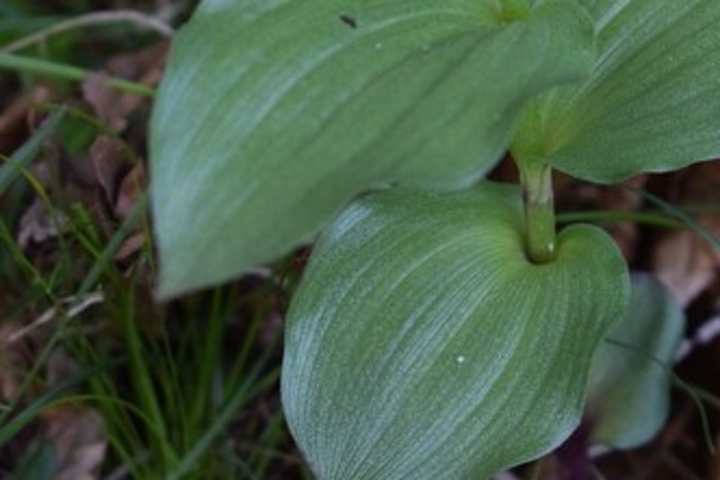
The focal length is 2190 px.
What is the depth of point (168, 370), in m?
0.420
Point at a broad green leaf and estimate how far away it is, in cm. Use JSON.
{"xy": [337, 94], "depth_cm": 33.5}
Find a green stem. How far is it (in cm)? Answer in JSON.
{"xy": [538, 213], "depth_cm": 38.2}
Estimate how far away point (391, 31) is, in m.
0.348
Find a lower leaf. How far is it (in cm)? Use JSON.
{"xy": [439, 346], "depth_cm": 36.7}
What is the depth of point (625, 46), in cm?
37.6
